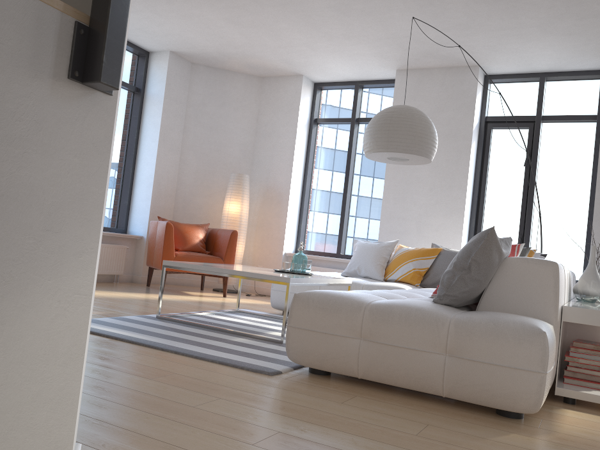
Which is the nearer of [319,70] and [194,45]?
[194,45]

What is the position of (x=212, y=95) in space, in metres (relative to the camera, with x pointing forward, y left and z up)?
(7.74, 1.20, 1.76)

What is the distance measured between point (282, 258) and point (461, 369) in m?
5.12

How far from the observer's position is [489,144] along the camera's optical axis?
6.87 m

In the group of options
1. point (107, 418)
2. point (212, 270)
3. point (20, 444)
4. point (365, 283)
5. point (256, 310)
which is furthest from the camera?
point (256, 310)

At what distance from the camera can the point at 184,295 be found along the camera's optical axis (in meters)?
6.29

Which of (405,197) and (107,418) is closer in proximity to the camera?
(107,418)

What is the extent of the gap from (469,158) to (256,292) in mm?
3188

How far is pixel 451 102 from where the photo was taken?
6709mm

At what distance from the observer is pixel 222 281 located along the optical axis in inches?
260

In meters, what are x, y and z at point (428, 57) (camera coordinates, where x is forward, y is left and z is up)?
(6.52, -1.47, 1.92)

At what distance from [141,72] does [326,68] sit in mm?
2405

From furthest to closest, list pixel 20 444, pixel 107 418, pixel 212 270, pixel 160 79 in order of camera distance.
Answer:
pixel 160 79 > pixel 212 270 > pixel 107 418 > pixel 20 444

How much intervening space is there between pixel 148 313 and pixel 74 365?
337cm

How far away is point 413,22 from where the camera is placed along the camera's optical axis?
222 inches

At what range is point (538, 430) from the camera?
7.71 ft

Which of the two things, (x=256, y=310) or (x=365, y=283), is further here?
(x=256, y=310)

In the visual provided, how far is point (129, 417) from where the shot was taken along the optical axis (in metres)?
1.90

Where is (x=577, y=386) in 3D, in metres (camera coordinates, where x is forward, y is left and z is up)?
(3.03, -1.48, -0.86)

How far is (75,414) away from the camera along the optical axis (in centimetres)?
122

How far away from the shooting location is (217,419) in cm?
199

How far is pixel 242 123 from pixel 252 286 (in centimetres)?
226

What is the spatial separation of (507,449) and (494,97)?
567cm
